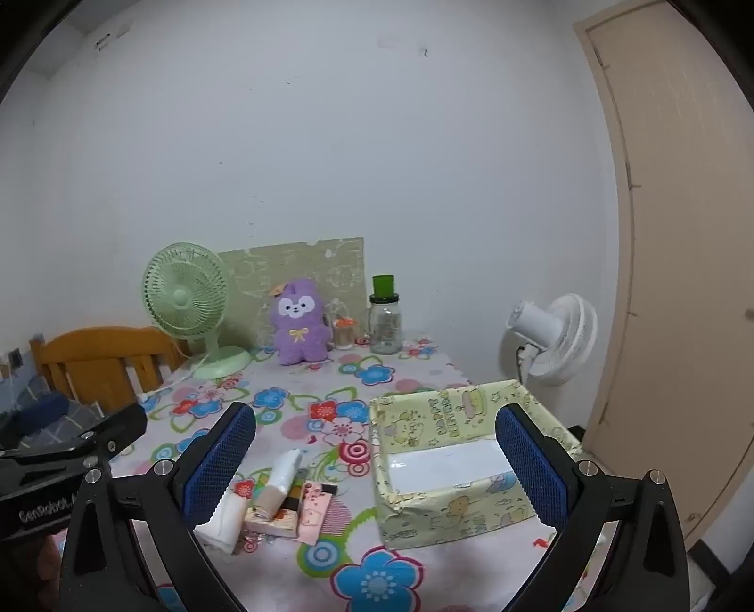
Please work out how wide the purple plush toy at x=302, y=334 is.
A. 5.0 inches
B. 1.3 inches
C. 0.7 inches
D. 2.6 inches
A. 5.0 inches
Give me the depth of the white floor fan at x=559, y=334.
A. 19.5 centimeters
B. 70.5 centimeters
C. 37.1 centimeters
B. 70.5 centimeters
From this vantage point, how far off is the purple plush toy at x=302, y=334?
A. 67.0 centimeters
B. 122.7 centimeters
A. 67.0 centimeters
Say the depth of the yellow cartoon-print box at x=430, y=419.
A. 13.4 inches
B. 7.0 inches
A. 13.4 inches
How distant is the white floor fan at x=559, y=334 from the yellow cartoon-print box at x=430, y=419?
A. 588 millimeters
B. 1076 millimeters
A. 588 millimeters
